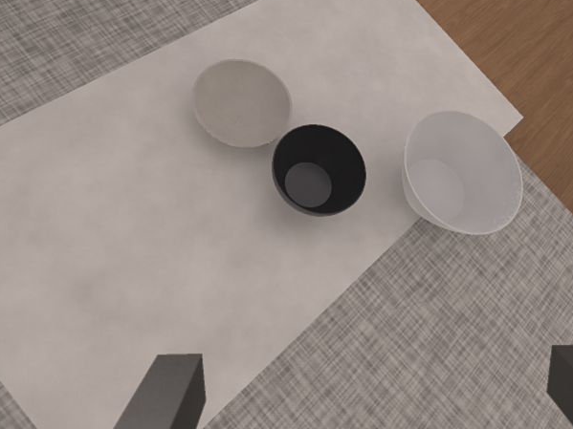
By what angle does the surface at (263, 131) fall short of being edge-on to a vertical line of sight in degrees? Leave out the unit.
58
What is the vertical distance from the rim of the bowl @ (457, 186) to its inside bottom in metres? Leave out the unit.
0.06
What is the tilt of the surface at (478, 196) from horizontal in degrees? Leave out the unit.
61
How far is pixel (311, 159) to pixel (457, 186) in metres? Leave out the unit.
0.19
